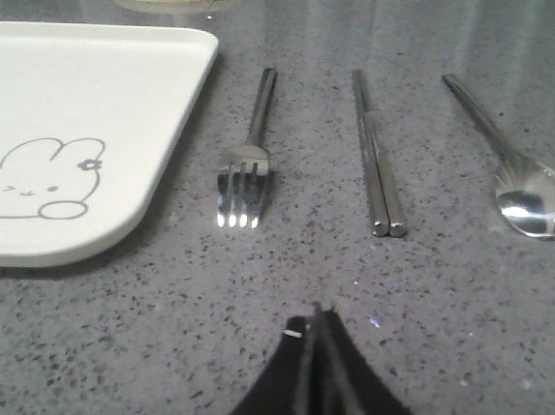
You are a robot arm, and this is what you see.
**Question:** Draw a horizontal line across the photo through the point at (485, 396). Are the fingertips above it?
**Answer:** Yes.

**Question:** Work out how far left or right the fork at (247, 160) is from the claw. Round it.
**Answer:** Left by 0.03m.

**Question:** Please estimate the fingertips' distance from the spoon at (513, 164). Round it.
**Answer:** 0.19m.

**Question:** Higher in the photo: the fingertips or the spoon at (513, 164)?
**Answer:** The spoon at (513, 164).

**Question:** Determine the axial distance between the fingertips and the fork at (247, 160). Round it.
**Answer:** 0.12m.

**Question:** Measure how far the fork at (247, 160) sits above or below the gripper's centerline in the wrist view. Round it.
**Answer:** Up by 0.02m.

